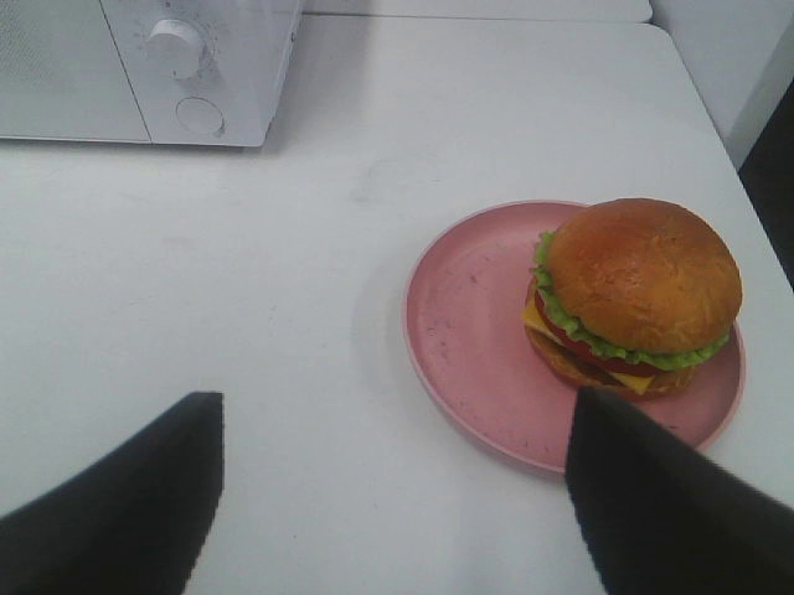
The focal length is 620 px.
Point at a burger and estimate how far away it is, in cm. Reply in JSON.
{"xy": [635, 291], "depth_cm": 32.6}
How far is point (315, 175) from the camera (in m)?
0.51
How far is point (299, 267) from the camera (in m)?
0.45
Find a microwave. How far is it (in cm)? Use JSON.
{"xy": [117, 71], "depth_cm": 46.2}
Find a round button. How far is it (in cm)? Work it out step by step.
Pixel: (200, 117)
Edges: (177, 112), (222, 119)
Apparent span = √((222 − 177)² + (119 − 112)²) = 46 px
Actual span ≈ 3.5 cm
Depth = focal length × actual span / apparent span = 620 × 3.5 / 46 = 47.2 cm
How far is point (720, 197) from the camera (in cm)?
50.4
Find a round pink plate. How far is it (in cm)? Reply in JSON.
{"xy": [478, 365], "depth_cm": 39.5}
